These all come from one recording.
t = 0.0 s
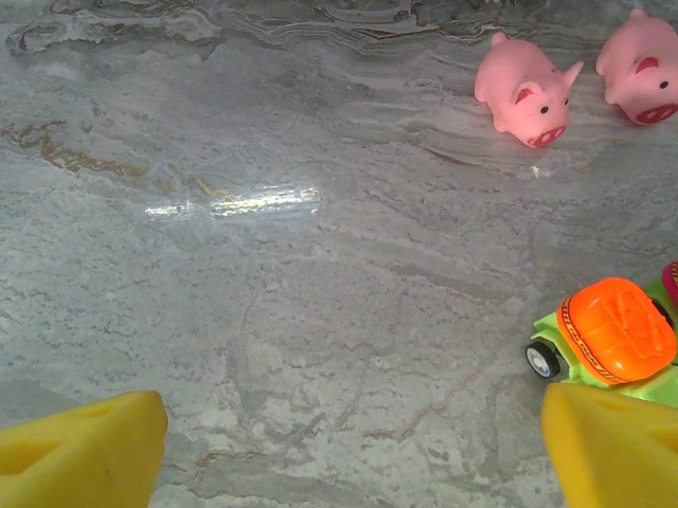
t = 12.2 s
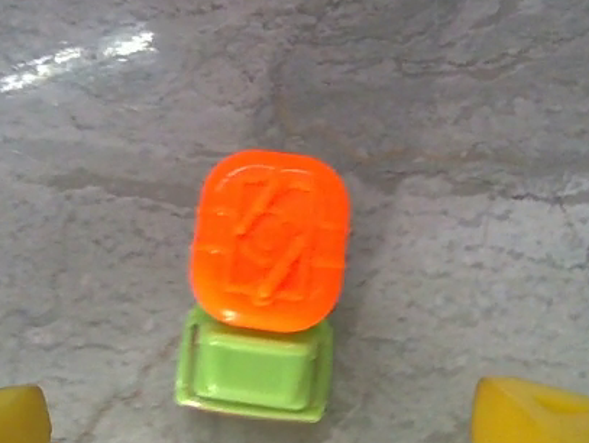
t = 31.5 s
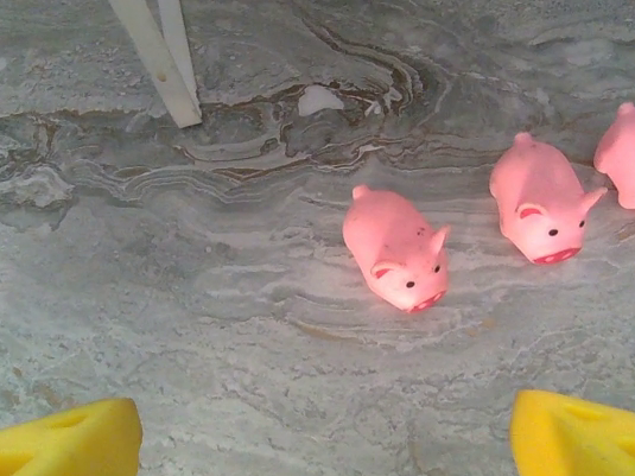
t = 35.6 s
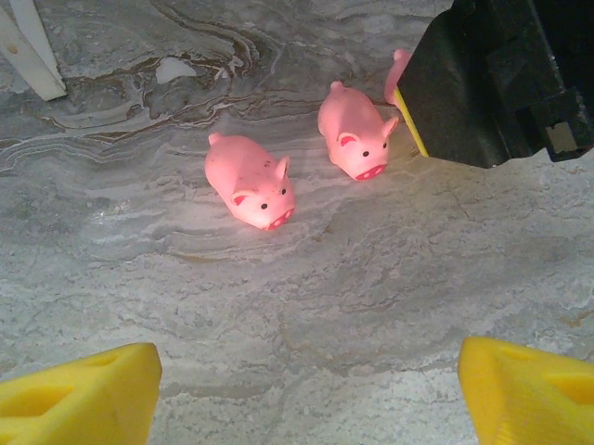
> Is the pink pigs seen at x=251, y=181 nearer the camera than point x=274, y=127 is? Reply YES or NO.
YES
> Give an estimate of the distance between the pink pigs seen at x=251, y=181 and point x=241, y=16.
132 millimetres
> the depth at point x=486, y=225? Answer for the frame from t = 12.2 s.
123 millimetres
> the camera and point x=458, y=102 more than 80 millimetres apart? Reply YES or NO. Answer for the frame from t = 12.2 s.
YES
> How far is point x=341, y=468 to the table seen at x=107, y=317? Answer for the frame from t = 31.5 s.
109 millimetres
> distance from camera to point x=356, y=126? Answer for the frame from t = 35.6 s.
173 millimetres
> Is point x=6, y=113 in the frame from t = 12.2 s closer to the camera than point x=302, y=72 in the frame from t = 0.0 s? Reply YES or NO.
YES
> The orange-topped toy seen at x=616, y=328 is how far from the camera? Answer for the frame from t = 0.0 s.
118 millimetres
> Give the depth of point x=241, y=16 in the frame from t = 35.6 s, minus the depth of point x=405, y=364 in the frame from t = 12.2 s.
106 millimetres
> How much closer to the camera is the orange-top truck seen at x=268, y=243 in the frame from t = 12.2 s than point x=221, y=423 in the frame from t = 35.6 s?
56 millimetres
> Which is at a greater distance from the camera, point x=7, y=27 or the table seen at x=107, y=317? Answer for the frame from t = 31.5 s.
point x=7, y=27
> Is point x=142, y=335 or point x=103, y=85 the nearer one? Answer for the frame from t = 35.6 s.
point x=142, y=335
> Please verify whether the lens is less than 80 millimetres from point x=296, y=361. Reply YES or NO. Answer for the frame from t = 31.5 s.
NO
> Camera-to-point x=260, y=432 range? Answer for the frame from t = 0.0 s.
140 millimetres
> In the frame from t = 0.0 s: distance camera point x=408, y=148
185 millimetres
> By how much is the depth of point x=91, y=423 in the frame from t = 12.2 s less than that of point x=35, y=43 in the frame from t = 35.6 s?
77 millimetres
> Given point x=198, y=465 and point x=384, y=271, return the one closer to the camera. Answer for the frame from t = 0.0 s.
point x=198, y=465
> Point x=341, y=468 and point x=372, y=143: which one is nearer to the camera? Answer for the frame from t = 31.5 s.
point x=341, y=468
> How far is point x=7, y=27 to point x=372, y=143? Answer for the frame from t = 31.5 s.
223 millimetres
